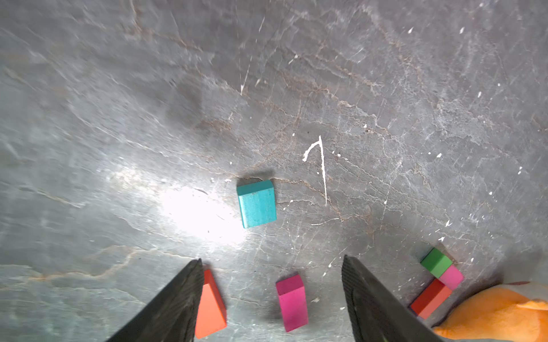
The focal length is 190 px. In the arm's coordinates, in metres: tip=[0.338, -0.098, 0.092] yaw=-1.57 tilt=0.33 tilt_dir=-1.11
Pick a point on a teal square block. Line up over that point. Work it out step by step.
Teal square block: pixel (257, 203)
Spot straight below the gripper: (249, 206)
Error right in the image ≈ 0.006 m
Error up in the image ≈ 0.001 m
Image right, in the arm's axes = (cos(yaw), sin(yaw)) = (cos(-1.57), sin(-1.57)) = (0.001, -1.000)
Image up, in the arm's axes = (-sin(yaw), cos(yaw)) = (1.000, 0.001)
Move = error right × image right + error up × image up = 0.006 × (0.001, -1.000) + 0.001 × (1.000, 0.001) = (0.001, -0.006) m
Target = tip + move = (0.338, -0.098) + (0.001, -0.006) = (0.339, -0.104) m
Length of the move = √(0.001² + (-0.006)²) = 0.006 m
Lined up to begin with (within 0.02 m)? 0.006 < 0.02, so yes
